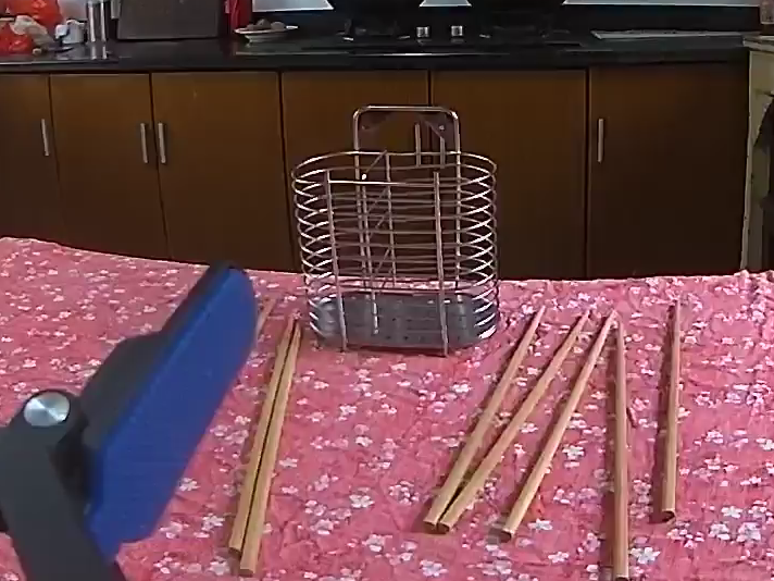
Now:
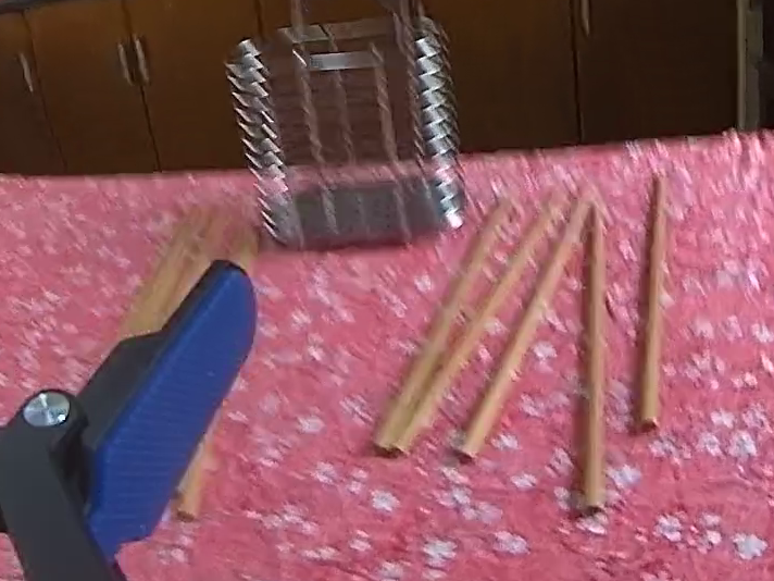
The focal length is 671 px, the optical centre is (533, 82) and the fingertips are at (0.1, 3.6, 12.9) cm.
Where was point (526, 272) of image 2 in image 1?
[555, 383]
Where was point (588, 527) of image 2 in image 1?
out of view
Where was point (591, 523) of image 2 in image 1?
out of view
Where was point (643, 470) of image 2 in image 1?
[662, 551]
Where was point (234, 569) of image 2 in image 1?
out of view
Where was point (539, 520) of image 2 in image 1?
out of view
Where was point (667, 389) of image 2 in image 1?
[683, 487]
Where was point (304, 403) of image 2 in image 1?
[355, 483]
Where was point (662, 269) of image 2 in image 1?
[678, 386]
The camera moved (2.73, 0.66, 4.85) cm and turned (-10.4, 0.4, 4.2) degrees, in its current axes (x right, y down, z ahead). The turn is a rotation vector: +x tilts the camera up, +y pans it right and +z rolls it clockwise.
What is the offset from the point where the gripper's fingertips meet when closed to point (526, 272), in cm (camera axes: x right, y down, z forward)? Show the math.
Same point in image 1: (555, 383)
Lens distortion: too large to triangulate
Estimated depth ≈ 38.3 cm
Right of the camera ≈ -0.4 cm
Down from the camera ≈ 11.2 cm
From the fingertips = (right, down, depth) - fingertips = (-0.4, 11.2, 38.3) - (0.1, 3.6, 12.9) = (-0.5, 7.6, 25.4) cm
If I closed now, would that point be between the fingertips? no
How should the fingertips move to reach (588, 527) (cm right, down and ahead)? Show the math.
Same point in image 1: out of view, so can't triangulate
Estimated depth ≈ 20.6 cm
Right of the camera ≈ 2.0 cm
Down from the camera ≈ 16.3 cm
From the fingertips = (right, down, depth) - fingertips = (2.0, 16.3, 20.6) - (0.1, 3.6, 12.9) = (1.9, 12.7, 7.7) cm
If I closed now, would that point be between the fingertips? no
